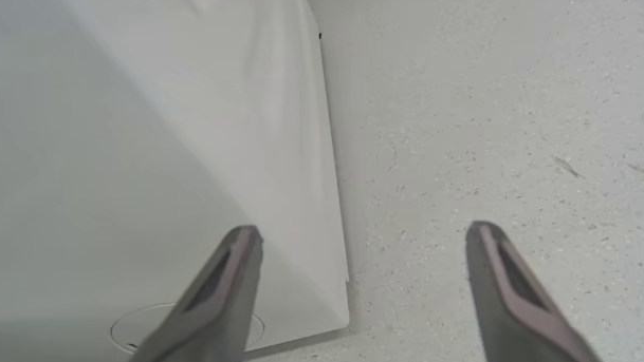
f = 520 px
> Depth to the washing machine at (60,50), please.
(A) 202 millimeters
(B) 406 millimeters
A
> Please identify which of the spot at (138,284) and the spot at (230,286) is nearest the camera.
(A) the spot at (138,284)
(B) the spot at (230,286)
B
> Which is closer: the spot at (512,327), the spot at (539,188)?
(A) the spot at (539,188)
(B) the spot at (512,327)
B
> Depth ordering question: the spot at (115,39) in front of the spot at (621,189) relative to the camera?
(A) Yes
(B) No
A
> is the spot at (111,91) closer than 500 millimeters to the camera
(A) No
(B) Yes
B
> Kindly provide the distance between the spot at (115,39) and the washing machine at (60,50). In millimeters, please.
22 millimeters
